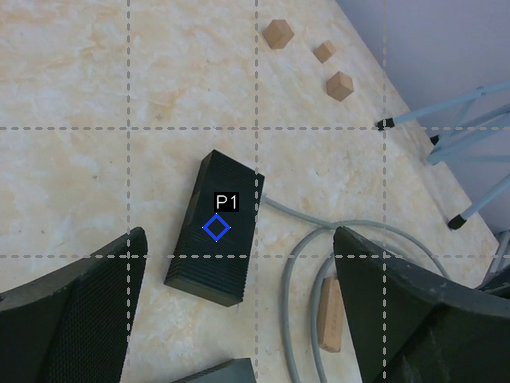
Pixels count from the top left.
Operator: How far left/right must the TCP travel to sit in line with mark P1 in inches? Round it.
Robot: Left by 1 inch.
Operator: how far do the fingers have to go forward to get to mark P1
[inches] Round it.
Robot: 4 inches.
